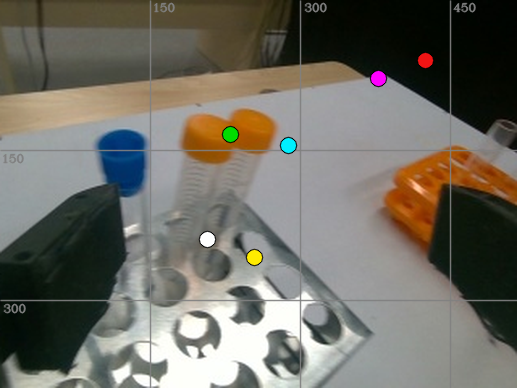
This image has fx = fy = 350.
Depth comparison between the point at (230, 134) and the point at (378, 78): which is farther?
point at (378, 78)

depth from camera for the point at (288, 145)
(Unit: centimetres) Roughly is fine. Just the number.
39

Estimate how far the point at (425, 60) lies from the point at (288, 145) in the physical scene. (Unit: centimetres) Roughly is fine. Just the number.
104

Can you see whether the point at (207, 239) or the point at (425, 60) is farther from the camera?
point at (425, 60)

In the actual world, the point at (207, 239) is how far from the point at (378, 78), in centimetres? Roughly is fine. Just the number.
56

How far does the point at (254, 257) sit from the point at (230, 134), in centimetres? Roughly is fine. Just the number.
6

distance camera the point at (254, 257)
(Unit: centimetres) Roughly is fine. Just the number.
17

